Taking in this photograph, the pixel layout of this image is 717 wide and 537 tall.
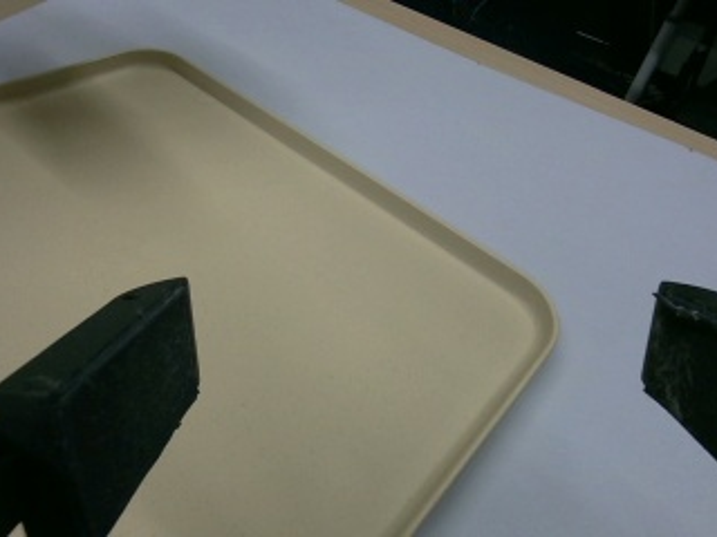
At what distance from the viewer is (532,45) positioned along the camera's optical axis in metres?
1.745

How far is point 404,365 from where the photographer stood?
22.6cm

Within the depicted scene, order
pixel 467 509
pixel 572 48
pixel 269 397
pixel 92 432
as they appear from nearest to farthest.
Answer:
pixel 92 432
pixel 467 509
pixel 269 397
pixel 572 48

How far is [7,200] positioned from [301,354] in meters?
0.194

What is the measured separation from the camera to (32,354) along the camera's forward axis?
0.708 ft

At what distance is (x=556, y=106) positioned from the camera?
0.409 meters

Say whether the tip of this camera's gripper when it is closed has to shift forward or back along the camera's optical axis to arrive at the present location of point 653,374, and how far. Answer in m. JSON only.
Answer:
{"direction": "back", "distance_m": 0.023}

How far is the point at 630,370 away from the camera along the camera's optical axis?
23.6 cm

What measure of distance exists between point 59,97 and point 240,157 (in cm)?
14.7

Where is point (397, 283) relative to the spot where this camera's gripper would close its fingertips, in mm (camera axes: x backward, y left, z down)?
(-148, -8, 1)

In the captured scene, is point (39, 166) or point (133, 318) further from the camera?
point (39, 166)

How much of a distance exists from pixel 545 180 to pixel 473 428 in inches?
7.97

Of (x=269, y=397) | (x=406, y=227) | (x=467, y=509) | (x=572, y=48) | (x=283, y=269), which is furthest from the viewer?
(x=572, y=48)

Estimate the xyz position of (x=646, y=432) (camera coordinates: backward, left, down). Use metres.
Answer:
(-0.214, -0.130, 0.075)

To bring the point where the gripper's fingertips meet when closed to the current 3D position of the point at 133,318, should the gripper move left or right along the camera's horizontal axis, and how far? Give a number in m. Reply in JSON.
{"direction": "left", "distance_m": 0.048}

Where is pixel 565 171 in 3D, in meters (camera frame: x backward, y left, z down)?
(-0.345, -0.150, -0.070)

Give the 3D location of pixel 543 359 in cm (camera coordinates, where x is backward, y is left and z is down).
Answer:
(-22.2, -8.6, 4.2)

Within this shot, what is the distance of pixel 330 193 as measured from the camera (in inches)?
11.97

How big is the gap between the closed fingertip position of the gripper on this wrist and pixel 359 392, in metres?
0.115

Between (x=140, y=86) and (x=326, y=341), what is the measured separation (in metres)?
0.266

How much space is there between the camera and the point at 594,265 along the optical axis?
284mm

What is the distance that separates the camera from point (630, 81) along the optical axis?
1.632 m

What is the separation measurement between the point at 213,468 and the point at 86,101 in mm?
288

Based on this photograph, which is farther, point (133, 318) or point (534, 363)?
point (534, 363)

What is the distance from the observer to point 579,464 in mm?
202

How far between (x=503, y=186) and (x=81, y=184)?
26.4 centimetres

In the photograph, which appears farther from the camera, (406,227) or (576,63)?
(576,63)
